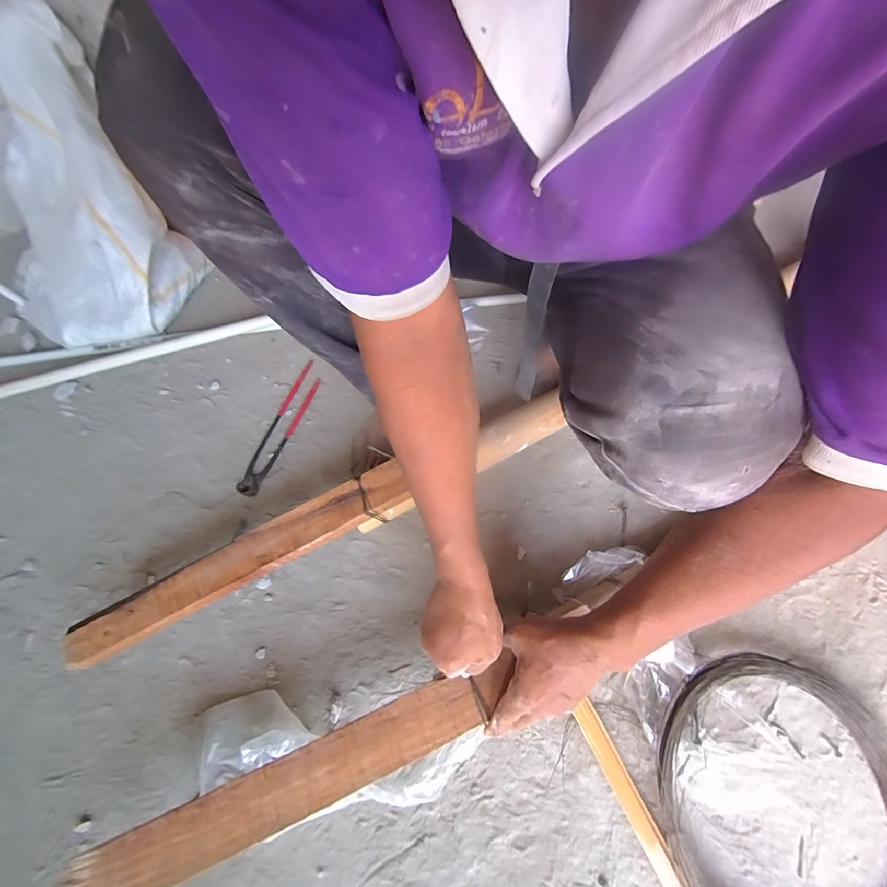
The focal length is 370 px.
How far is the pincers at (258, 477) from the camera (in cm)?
64.6
